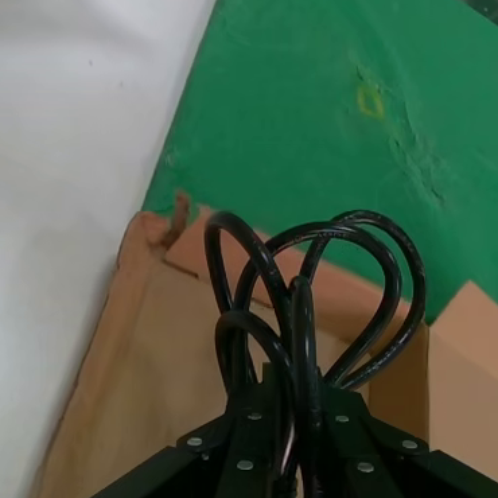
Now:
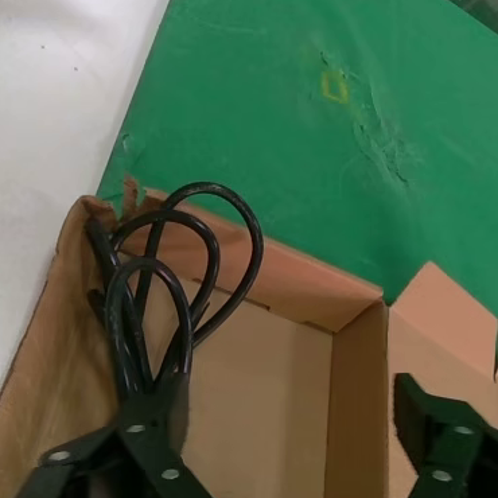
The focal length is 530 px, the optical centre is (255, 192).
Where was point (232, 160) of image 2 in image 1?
[271, 176]
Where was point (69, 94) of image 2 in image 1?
[115, 110]
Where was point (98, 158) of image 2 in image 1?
[144, 173]
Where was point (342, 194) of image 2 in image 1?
[379, 210]
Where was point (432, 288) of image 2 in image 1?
[472, 308]
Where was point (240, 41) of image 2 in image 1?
[278, 57]
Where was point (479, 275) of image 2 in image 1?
out of view
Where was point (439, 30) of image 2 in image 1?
[472, 44]
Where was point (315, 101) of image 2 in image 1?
[351, 117]
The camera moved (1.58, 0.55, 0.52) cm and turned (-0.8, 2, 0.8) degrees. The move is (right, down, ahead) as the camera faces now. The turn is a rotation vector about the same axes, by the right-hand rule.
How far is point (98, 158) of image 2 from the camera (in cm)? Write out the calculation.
Match in image 1: (144, 173)
Lens distortion: small
With the camera's turn undone = (144, 173) rotated by (0.8, -2, -0.8) degrees = (124, 167)
Parallax in x = 124 − 98 = 26 px
Pixels from centre = 124 − 255 = -131 px
Depth = (focal length × move right − pixels from centre × move ahead) ÷ parallax = (530 × 1.58 − (-131) × 0.52) ÷ 26 = (837.4 − (-68.12)) ÷ 26 = 905.52 ÷ 26 = 34.8 cm
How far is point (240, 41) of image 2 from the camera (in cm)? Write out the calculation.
Match in image 1: (278, 57)
Lens distortion: small
With the camera's turn undone = (278, 57) rotated by (0.8, -2, -0.8) degrees = (258, 49)
Parallax in x = 258 − 240 = 18 px
Pixels from centre = 258 − 255 = 3 px
Depth = (focal length × move right − pixels from centre × move ahead) ÷ parallax = (530 × 1.58 − 3 × 0.52) ÷ 18 = (837.4 − 1.56) ÷ 18 = 835.84 ÷ 18 = 46.4 cm
